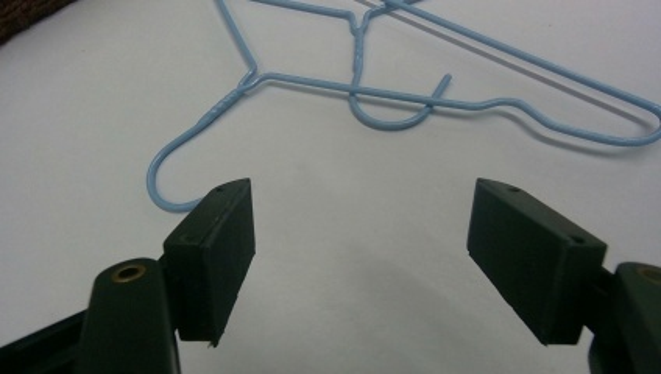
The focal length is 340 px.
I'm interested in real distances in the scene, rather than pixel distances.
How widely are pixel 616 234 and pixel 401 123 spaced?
112mm

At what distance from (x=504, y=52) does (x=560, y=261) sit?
18.3 centimetres

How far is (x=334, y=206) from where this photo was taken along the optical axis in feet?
0.566

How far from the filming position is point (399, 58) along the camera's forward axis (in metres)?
0.215

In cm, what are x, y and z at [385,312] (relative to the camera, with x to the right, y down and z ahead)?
(2.4, 5.4, 14.6)

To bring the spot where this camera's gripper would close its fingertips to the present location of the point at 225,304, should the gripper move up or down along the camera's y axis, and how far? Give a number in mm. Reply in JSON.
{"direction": "down", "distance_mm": 19}

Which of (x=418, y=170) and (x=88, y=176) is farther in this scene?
(x=88, y=176)

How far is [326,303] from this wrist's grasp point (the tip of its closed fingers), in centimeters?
6.0

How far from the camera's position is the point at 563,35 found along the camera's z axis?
20.9 centimetres

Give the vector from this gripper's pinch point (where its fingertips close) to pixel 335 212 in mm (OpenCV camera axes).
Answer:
(-6, 7, 58)

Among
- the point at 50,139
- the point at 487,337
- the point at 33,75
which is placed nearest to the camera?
the point at 487,337

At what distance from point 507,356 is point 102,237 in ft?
0.658

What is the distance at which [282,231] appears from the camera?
0.169 m

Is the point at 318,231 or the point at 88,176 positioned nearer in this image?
the point at 318,231

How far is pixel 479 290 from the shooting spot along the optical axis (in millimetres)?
146

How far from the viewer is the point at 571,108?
7.24 inches

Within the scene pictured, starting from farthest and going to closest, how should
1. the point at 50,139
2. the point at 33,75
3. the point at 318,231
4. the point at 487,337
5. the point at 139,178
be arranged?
1. the point at 33,75
2. the point at 50,139
3. the point at 139,178
4. the point at 318,231
5. the point at 487,337

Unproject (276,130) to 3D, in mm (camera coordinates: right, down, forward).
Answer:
(-31, -33, 199)

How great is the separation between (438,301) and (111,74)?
258mm

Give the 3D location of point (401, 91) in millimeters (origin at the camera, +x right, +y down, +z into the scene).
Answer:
(43, -57, 203)

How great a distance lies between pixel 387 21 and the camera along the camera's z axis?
0.234m

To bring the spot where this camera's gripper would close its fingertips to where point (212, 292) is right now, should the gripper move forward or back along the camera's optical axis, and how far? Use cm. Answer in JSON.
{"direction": "back", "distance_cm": 4.4}

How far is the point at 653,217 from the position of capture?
0.152m

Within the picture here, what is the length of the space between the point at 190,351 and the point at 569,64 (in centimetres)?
25.3

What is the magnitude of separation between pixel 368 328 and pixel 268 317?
4.4cm

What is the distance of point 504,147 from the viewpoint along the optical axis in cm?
17.7
